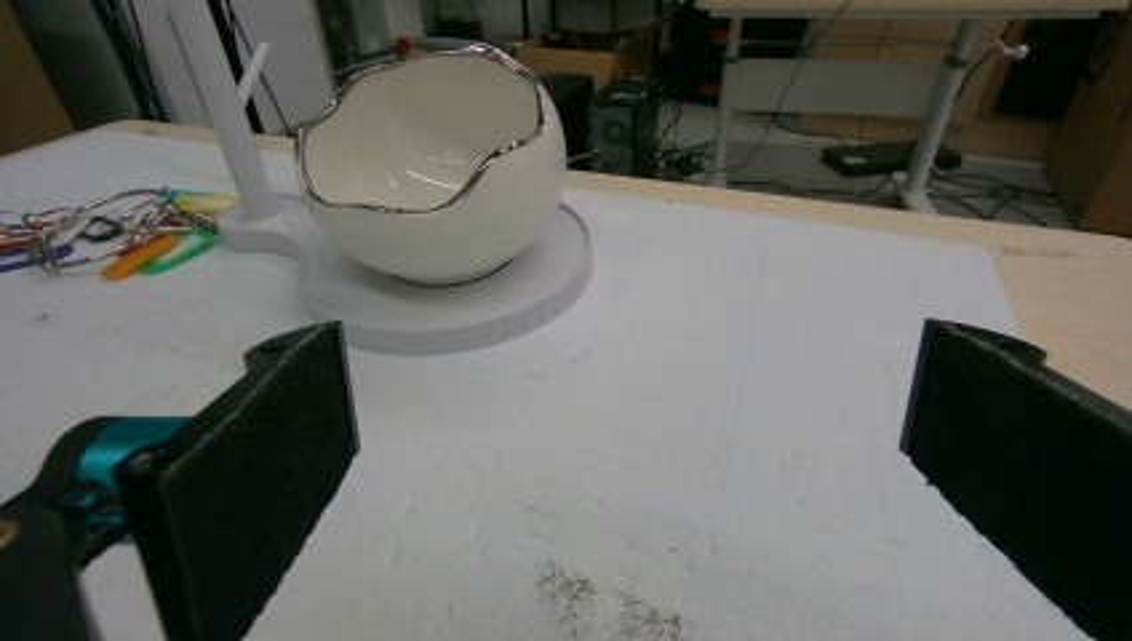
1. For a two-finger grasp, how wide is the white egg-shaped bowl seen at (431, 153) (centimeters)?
12 centimeters
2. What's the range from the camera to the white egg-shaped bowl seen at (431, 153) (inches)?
13 inches
